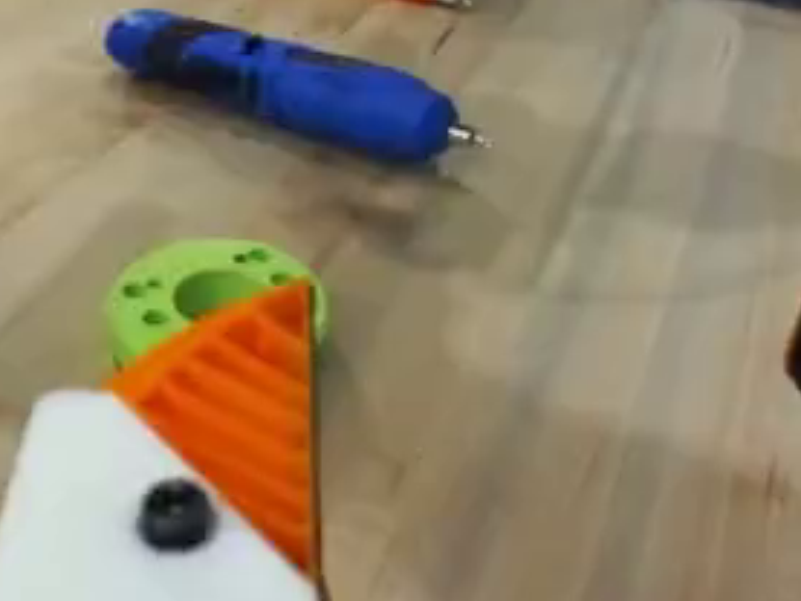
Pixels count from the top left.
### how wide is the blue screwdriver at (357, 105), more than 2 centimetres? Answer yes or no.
yes

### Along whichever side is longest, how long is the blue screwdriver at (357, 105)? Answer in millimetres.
223 millimetres

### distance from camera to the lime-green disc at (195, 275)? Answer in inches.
17.0 inches

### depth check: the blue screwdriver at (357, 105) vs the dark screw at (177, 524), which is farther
the blue screwdriver

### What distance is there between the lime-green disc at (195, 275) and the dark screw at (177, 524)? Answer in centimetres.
30.7 centimetres

